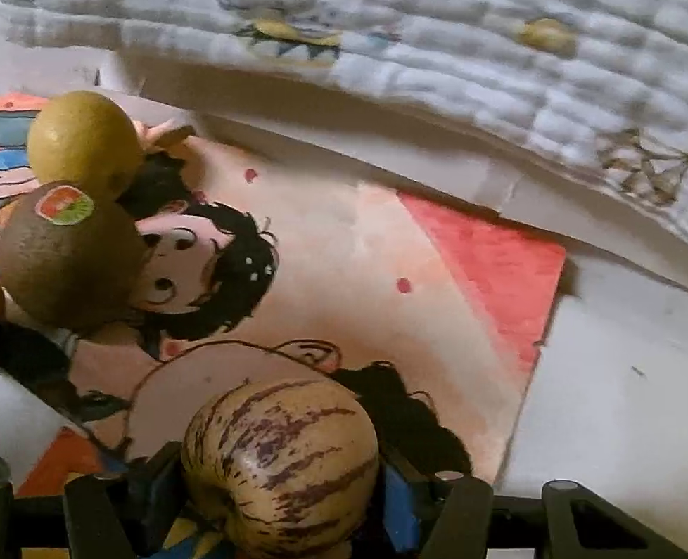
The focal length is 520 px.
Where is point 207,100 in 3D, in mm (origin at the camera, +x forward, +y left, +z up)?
(214, 57, 79)

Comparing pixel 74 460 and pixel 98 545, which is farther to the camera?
pixel 74 460

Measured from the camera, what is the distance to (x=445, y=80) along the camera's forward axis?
6.36 inches

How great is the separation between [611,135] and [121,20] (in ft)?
0.56

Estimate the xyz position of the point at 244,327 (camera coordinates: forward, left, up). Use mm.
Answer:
(201, 38, -18)

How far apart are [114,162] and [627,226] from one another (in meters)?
0.22

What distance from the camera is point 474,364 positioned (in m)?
0.20

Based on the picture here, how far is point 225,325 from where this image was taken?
200 mm

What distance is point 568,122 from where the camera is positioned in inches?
5.97

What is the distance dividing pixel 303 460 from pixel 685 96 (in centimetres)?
14.7

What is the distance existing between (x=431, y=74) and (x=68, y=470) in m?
0.18

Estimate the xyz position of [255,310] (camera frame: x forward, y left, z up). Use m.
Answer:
(0.206, 0.035, -0.012)

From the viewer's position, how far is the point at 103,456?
15.5 centimetres

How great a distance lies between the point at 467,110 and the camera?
0.16 metres

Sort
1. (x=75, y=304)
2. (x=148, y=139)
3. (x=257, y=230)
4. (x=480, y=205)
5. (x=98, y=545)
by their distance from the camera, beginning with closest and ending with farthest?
1. (x=98, y=545)
2. (x=75, y=304)
3. (x=480, y=205)
4. (x=257, y=230)
5. (x=148, y=139)

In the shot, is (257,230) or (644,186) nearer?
(644,186)

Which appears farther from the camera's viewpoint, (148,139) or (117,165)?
(148,139)

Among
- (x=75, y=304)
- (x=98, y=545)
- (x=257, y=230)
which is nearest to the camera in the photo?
(x=98, y=545)

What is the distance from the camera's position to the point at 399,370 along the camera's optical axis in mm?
192

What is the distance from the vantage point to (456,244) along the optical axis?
0.22 meters

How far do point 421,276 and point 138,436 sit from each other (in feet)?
0.42

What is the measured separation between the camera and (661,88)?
0.13m

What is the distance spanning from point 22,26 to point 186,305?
0.443 ft
